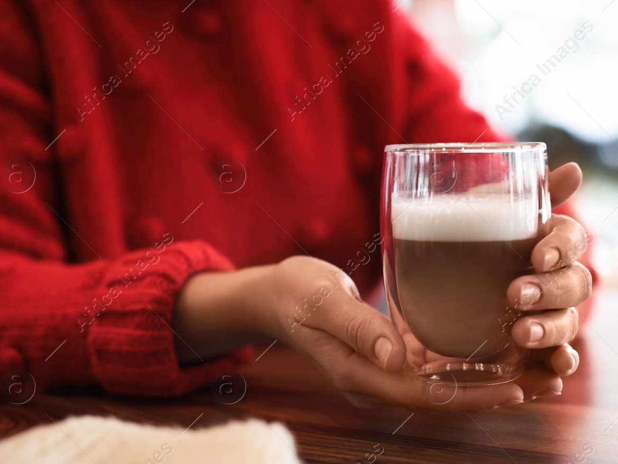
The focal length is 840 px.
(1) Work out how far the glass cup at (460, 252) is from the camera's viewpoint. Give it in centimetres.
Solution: About 40.6 centimetres.
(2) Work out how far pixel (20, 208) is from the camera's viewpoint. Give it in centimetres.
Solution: About 57.5 centimetres.
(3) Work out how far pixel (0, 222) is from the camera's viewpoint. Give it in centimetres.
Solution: About 56.0 centimetres.
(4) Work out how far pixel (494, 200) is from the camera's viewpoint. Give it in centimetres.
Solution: About 40.7 centimetres.
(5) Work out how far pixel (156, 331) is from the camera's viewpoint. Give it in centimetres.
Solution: About 46.9 centimetres.
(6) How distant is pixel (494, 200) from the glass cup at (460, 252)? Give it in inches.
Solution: ~1.2 inches
